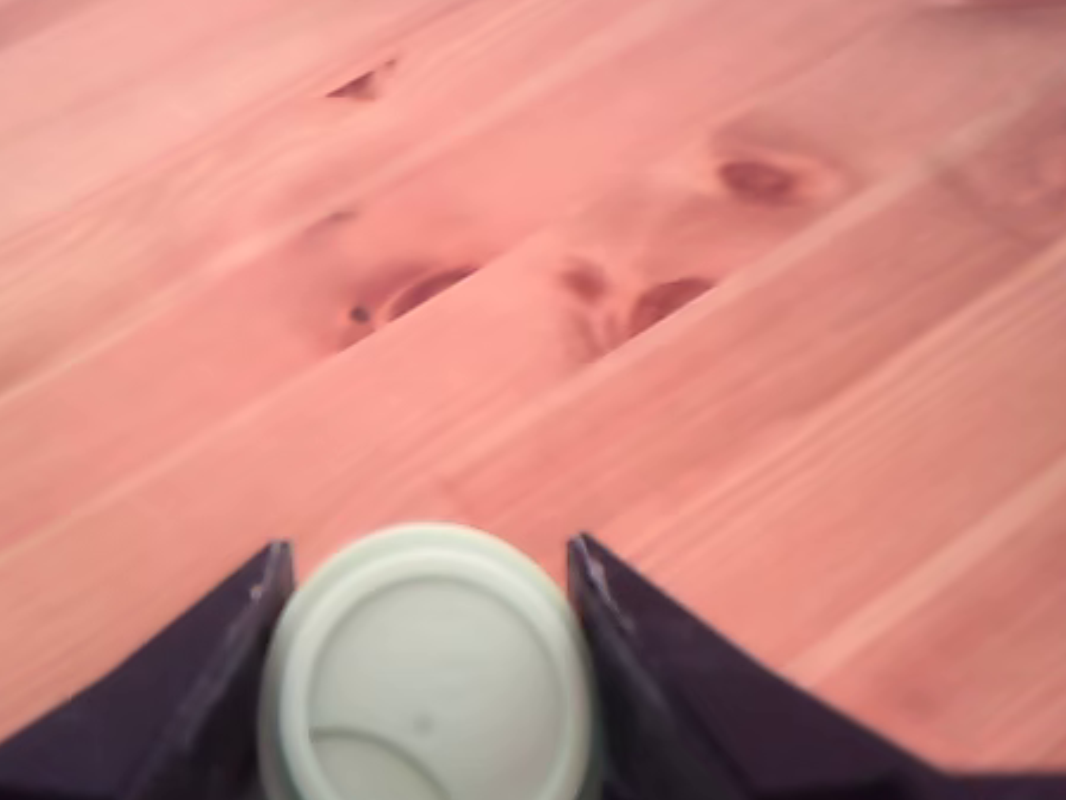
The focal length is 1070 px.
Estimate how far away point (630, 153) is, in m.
0.352
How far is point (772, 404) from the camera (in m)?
0.300
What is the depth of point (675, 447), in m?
0.295
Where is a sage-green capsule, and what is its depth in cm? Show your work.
Pixel: (428, 703)
Edge pixels: (259, 708), (594, 708)
Size in the image = 594 - 259 = 335 px
True size ~ 3.3 cm
Depth = focal length * true size / size in the image = 1070 * 3.3 / 335 = 10.5 cm
